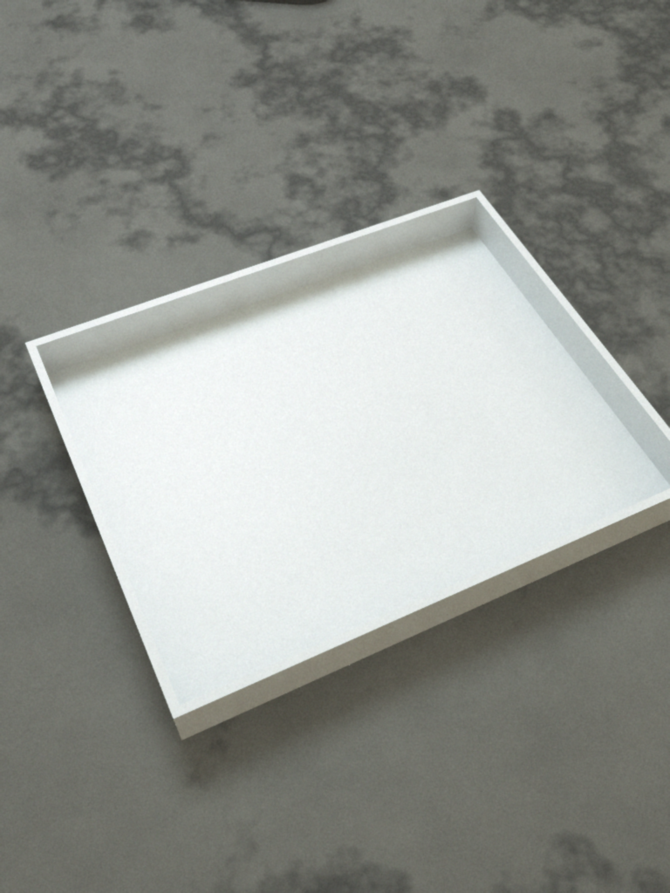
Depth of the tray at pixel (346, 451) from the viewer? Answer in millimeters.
Somewhere near 427 mm.
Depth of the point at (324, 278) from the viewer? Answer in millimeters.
About 482 mm.
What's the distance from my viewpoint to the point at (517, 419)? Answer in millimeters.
437 mm.
